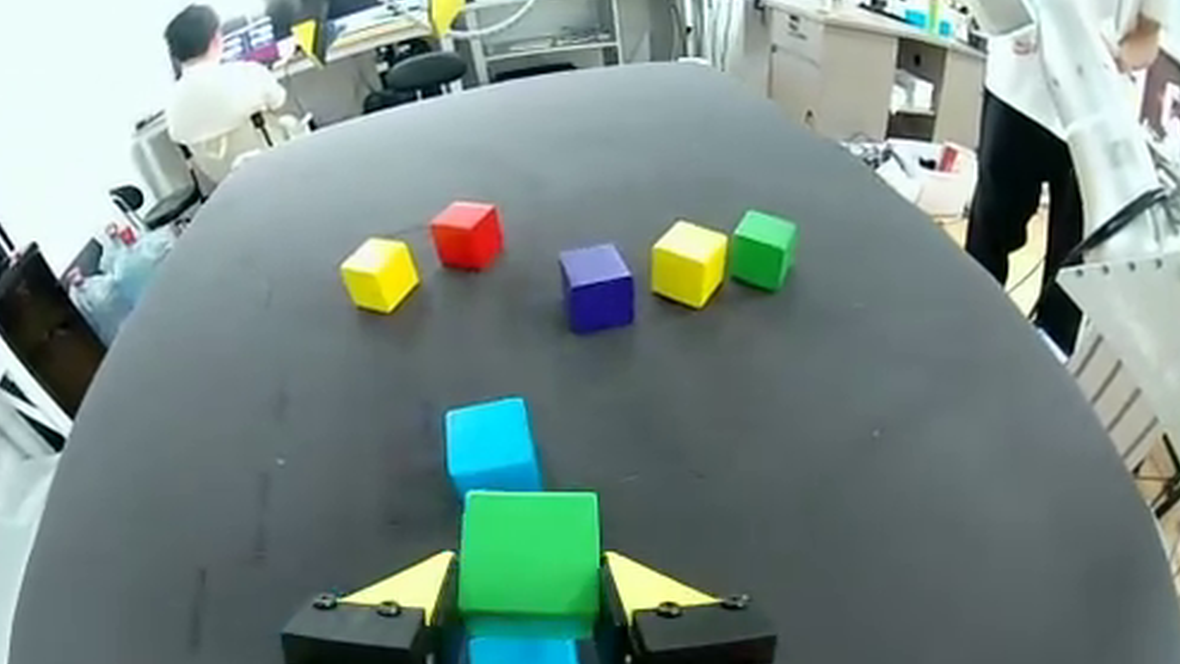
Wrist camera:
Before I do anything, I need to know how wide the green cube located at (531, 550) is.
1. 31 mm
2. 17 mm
1
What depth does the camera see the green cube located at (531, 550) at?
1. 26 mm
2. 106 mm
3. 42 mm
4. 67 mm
2
